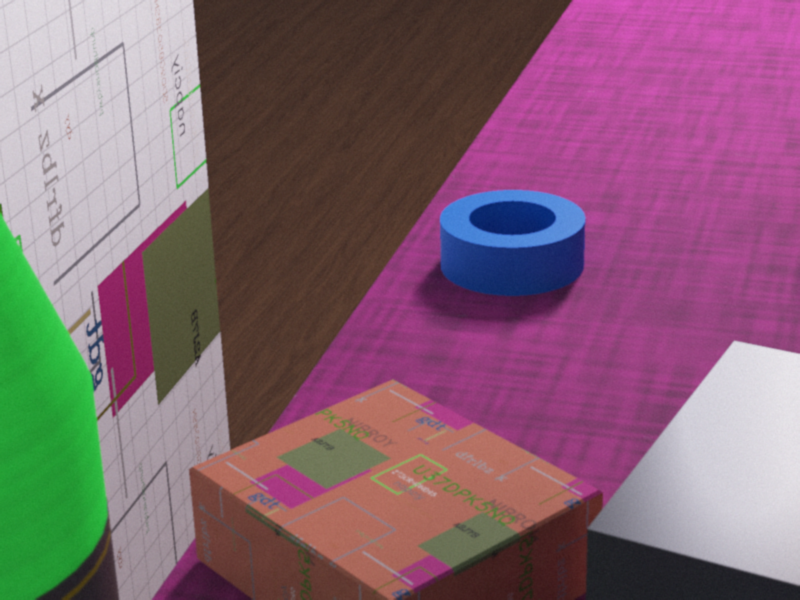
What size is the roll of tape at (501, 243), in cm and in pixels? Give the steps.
Real span ≈ 5.2 cm
Edges: (440, 243), (584, 243)
Span in the image = 584 - 440 = 144 px
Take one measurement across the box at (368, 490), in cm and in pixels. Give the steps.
Real span ≈ 10.8 cm
Edges: (191, 490), (599, 490)
Span in the image = 599 - 191 = 408 px
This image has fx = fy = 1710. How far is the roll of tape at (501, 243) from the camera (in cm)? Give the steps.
Distance from the camera = focal length × real span / span in the image = 1710 × 5.2 / 144 = 61.8 cm
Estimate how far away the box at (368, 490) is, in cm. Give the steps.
Distance from the camera = focal length × real span / span in the image = 1710 × 10.8 / 408 = 45.3 cm
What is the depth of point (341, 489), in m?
0.443
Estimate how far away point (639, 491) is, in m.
0.342
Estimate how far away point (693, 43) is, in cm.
86.9
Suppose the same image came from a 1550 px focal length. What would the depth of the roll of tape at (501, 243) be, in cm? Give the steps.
Distance from the camera = focal length × real span / span in the image = 1550 × 5.2 / 144 = 56.0 cm
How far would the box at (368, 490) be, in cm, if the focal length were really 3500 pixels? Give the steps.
Distance from the camera = focal length × real span / span in the image = 3500 × 10.8 / 408 = 92.6 cm
